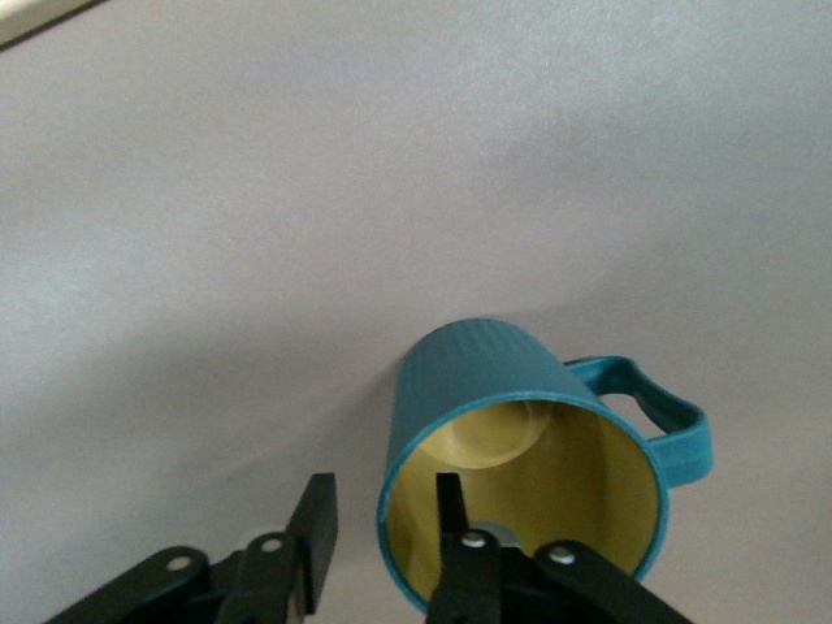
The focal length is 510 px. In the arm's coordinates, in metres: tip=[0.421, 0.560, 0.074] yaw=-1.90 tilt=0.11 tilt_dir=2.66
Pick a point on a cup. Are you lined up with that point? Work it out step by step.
Cup: at (510, 460)
Going straight down, the gripper lands at: (386, 497)
Offset right in the image ≈ 0.050 m
Offset up in the image ≈ -0.016 m (measured in the arm's xy plane; from this camera angle, the point appears above the landing spot)
Image right, in the arm's axes = (cos(yaw), sin(yaw)) = (cos(-1.90), sin(-1.90)) = (-0.323, -0.946)
Image up, in the arm's axes = (-sin(yaw), cos(yaw)) = (0.946, -0.323)
Move = offset right · image right + offset up · image up = 0.050 · (-0.323, -0.946) + (-0.016) · (0.946, -0.323) = (-0.031, -0.042) m
Goal = tip + move = (0.421, 0.560) + (-0.031, -0.042) = (0.390, 0.518) m
Length of the move = √((-0.031)² + (-0.042)²) = 0.052 m
Lined up (within 0.02 m)? 0.052 ≥ 0.02, so no
